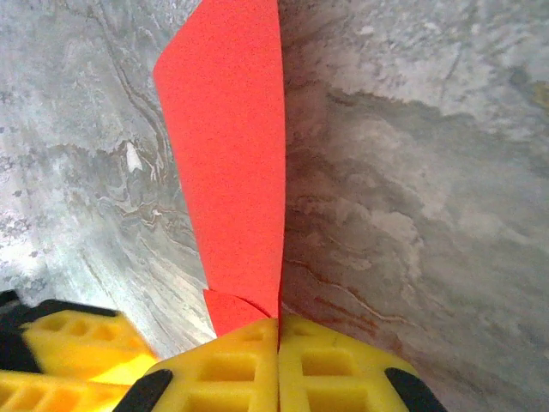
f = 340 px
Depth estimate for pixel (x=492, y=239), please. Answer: 0.068 metres
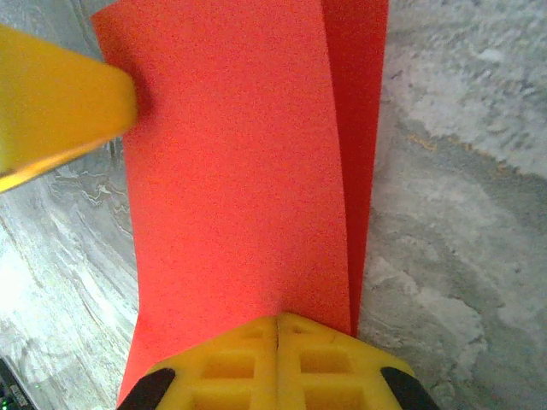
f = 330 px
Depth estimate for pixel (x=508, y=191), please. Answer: 0.056 metres
